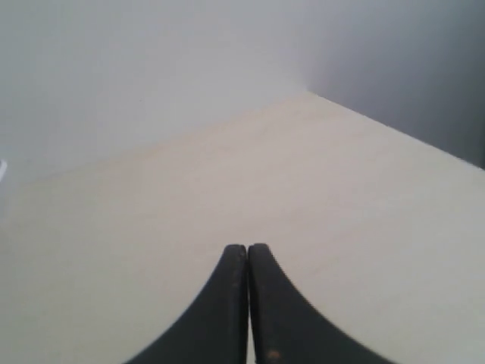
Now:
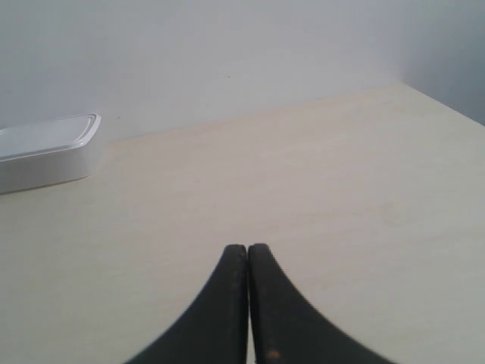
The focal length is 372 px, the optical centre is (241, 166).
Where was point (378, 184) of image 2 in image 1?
[293, 192]
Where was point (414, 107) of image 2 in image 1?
[319, 115]
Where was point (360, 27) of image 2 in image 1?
[261, 47]
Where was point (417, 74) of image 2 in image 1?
[320, 85]
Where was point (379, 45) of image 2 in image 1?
[281, 62]
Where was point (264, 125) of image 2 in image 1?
[184, 149]
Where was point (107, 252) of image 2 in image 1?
[21, 309]
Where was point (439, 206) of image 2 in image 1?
[346, 205]
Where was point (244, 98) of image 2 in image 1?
[161, 124]
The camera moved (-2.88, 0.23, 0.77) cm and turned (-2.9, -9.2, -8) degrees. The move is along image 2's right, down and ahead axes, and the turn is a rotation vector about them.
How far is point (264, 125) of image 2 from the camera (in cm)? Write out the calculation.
Same point in image 1: (184, 149)
Lens distortion: small
With the camera's turn undone = (184, 149) rotated by (2.9, 9.2, 8) degrees = (248, 127)
Disparity in x = 248 - 264 = -16 px
Pixels from centre = 248 - 241 = 7 px
Depth = (focal length × move right - pixels from centre × move ahead) / disparity = (372 × (-2.88) - 7 × 0.77) / (-16) = (-1071.36 - 5.39) / (-16) = -1076.75 / (-16) = 67.3 cm
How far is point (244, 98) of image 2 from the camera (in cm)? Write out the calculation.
Same point in image 1: (161, 124)
Lens distortion: small
With the camera's turn undone = (161, 124) rotated by (2.9, 9.2, 8) degrees = (229, 99)
Disparity in x = 229 - 244 = -15 px
Pixels from centre = 229 - 241 = -12 px
Depth = (focal length × move right - pixels from centre × move ahead) / disparity = (372 × (-2.88) - (-12) × 0.77) / (-15) = (-1071.36 - (-9.24)) / (-15) = -1062.12 / (-15) = 70.8 cm
